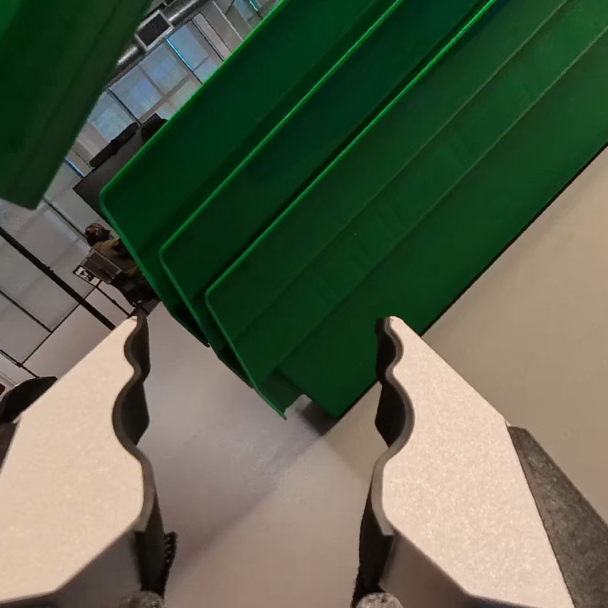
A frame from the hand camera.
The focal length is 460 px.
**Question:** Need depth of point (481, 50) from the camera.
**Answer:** Roughly 23 cm from the viewpoint.

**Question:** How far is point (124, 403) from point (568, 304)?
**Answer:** Approximately 18 cm.

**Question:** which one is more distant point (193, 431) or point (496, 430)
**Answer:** My answer is point (193, 431).

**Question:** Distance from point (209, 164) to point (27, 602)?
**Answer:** Somewhere around 16 cm.

